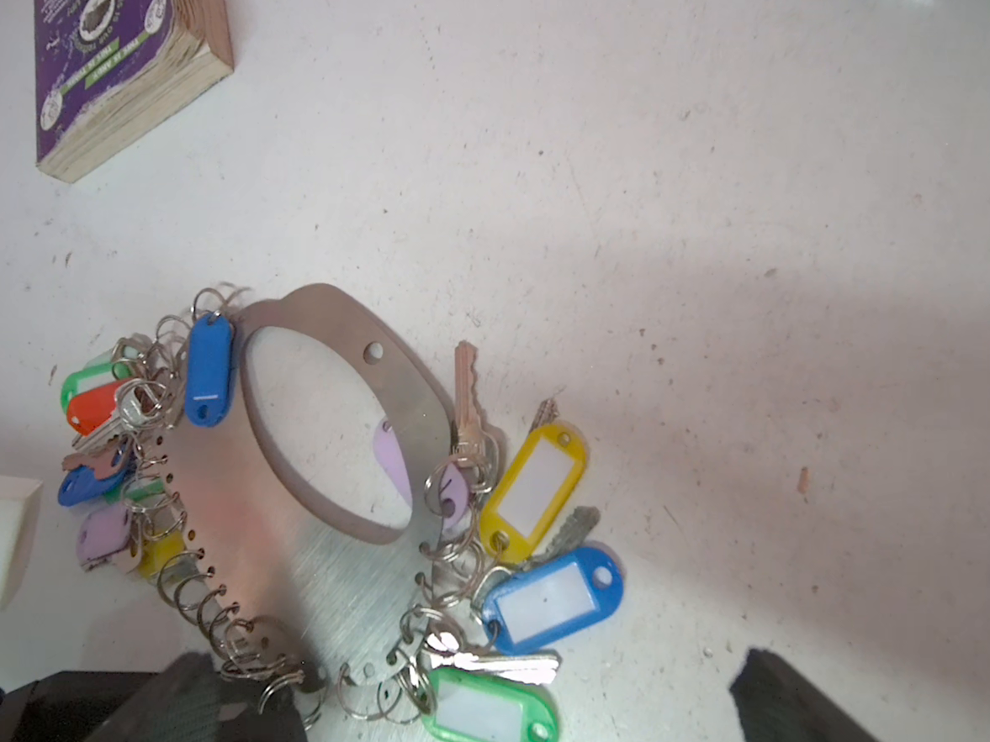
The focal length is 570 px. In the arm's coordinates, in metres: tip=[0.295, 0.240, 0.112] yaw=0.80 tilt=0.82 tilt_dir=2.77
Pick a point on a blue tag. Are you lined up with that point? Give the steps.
Blue tag: pixel (562, 597)
Where the gripper would land if lowered vertically: (583, 608)
Offset right in the image ≈ -0.007 m
Offset up in the image ≈ 0.003 m
Image right, in the arm's axes = (cos(yaw), sin(yaw)) = (cos(0.80), sin(0.80)) = (0.697, 0.717)
Image up, in the arm's axes = (-sin(yaw), cos(yaw)) = (-0.717, 0.697)
Move = offset right × image right + offset up × image up = -0.007 × (0.697, 0.717) + 0.003 × (-0.717, 0.697) = (-0.007, -0.003) m
Goal = tip + move = (0.295, 0.240) + (-0.007, -0.003) = (0.288, 0.237) m
Distance to move = √((-0.007)² + (-0.003)²) = 0.008 m
Lined up (within 0.02 m)? 0.008 < 0.02, so yes
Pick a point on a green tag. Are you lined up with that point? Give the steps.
Green tag: pixel (495, 716)
Where the gripper would land if lowered vertically: (583, 608)
Offset right in the image ≈ -0.032 m
Offset up in the image ≈ -0.032 m
Image right, in the arm's axes = (cos(yaw), sin(yaw)) = (cos(0.80), sin(0.80)) = (0.697, 0.717)
Image up, in the arm's axes = (-sin(yaw), cos(yaw)) = (-0.717, 0.697)
Move = offset right × image right + offset up × image up = -0.032 × (0.697, 0.717) + (-0.032) × (-0.717, 0.697) = (0.001, -0.045) m
Goal = tip + move = (0.295, 0.240) + (0.001, -0.045) = (0.296, 0.195) m
Distance to move = √(0.001² + (-0.045)²) = 0.045 m
Lined up (within 0.02 m)? 0.045 ≥ 0.02, so no
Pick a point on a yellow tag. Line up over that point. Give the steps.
Yellow tag: pixel (528, 499)
Where the gripper would land if lowered vertically: (583, 608)
Offset right in the image ≈ -0.017 m
Offset up in the image ≈ 0.032 m
Image right, in the arm's axes = (cos(yaw), sin(yaw)) = (cos(0.80), sin(0.80)) = (0.697, 0.717)
Image up, in the arm's axes = (-sin(yaw), cos(yaw)) = (-0.717, 0.697)
Move = offset right × image right + offset up × image up = -0.017 × (0.697, 0.717) + 0.032 × (-0.717, 0.697) = (-0.035, 0.010) m
Goal = tip + move = (0.295, 0.240) + (-0.035, 0.010) = (0.260, 0.250) m
Distance to move = √((-0.035)² + 0.010²) = 0.036 m
Already lined up (within 0.02 m)? 0.036 ≥ 0.02, so no
